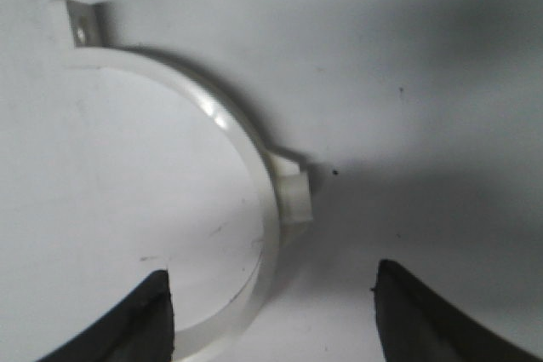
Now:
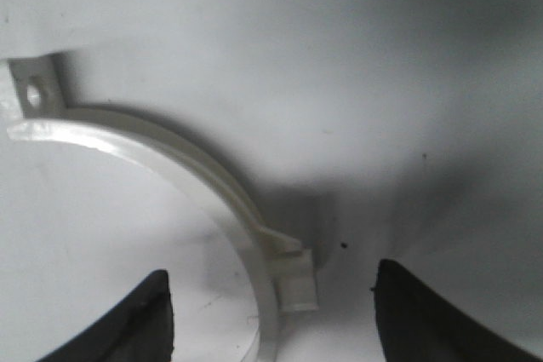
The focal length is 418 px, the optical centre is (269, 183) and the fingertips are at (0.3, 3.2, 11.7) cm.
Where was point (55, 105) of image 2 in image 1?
[96, 43]
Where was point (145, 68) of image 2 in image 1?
[170, 16]
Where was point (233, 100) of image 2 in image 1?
[242, 43]
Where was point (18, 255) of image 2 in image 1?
[55, 184]
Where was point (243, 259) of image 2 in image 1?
[254, 180]
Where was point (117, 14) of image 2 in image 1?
out of view
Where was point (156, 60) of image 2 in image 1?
[180, 8]
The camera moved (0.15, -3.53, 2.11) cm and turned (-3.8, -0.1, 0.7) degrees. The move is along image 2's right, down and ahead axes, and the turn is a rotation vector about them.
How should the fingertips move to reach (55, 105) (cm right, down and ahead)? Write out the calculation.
Match in image 1: (96, 43)
Lens distortion: small
With the camera's turn undone = (96, 43) rotated by (3.8, 0.1, -0.7) degrees = (91, 14)
Disparity in y = 14 - 105 = -91 px
Pixels from centre = 14 - 183 = -169 px
Depth = (focal length * move down - pixels from centre * move ahead) / disparity = (418 * (-3.53) - (-169) * 2.11) / (-91) = (-1475.54 - (-356.59)) / (-91) = -1118.95 / (-91) = 12.3 cm
Right of the camera = (x - centre x) * depth / focal length = (55 - 269) * 12.3 / 418 = -6.3 cm
Down from the camera = (y - centre y) * depth / focal length = (105 - 183) * 12.3 / 418 = -2.3 cm
From the fingertips = (right, down, depth) - fingertips = (-6.3, -2.3, 12.3) - (0.3, 3.2, 11.7) = (-6.6, -5.5, 0.6) cm
Between the fingers? no
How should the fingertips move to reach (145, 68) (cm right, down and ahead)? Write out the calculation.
Match in image 1: (170, 16)
Lens distortion: small
With the camera's turn undone = (170, 16) rotated by (3.8, 0.1, -0.7) degrees = (166, -16)
Disparity in y = -16 - 68 = -84 px
Pixels from centre = -16 - 183 = -199 px
Depth = (focal length * move down - pixels from centre * move ahead) / disparity = (418 * (-3.53) - (-199) * 2.11) / (-84) = (-1475.54 - (-419.89)) / (-84) = -1055.65 / (-84) = 12.6 cm
Right of the camera = (x - centre x) * depth / focal length = (145 - 269) * 12.6 / 418 = -3.7 cm
Down from the camera = (y - centre y) * depth / focal length = (68 - 183) * 12.6 / 418 = -3.5 cm
From the fingertips = (right, down, depth) - fingertips = (-3.7, -3.5, 12.6) - (0.3, 3.2, 11.7) = (-4.0, -6.7, 0.9) cm
Between the fingers? no
